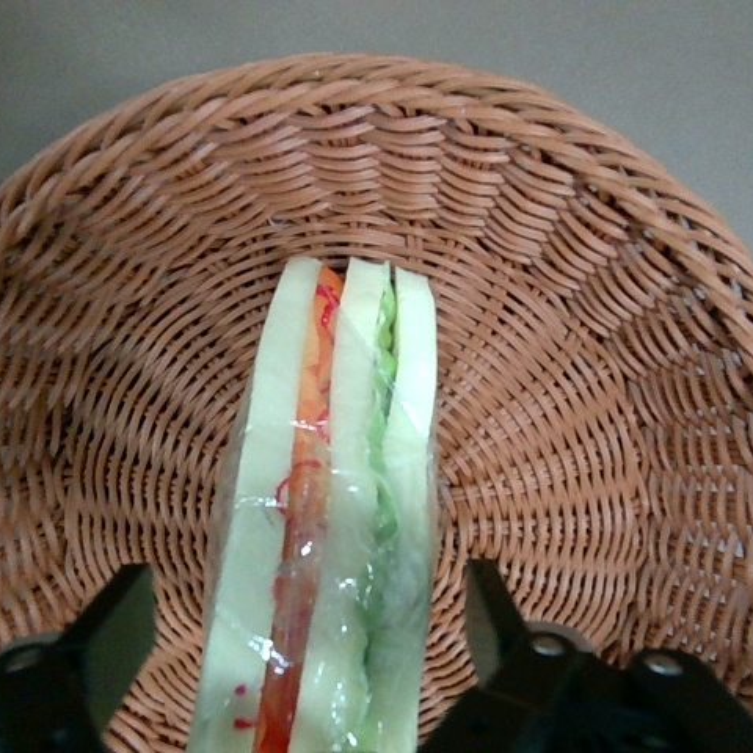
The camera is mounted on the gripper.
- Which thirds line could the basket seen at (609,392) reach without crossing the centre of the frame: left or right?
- Right
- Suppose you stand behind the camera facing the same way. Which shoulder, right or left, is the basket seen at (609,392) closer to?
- Right
